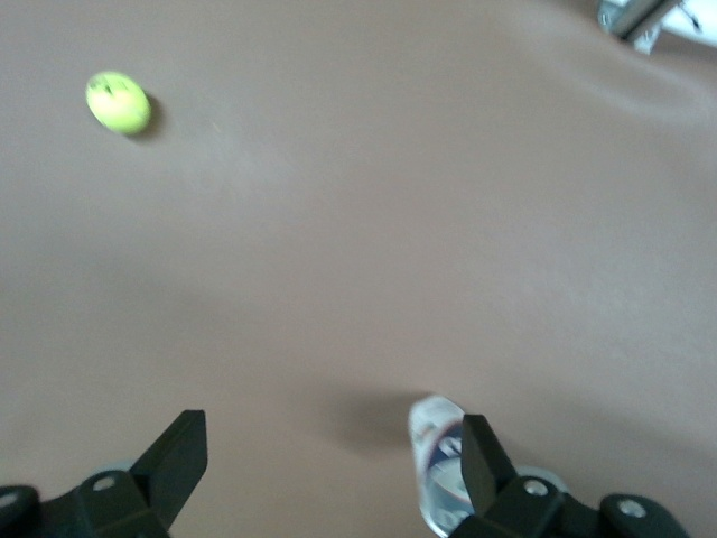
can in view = Yes
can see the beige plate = No
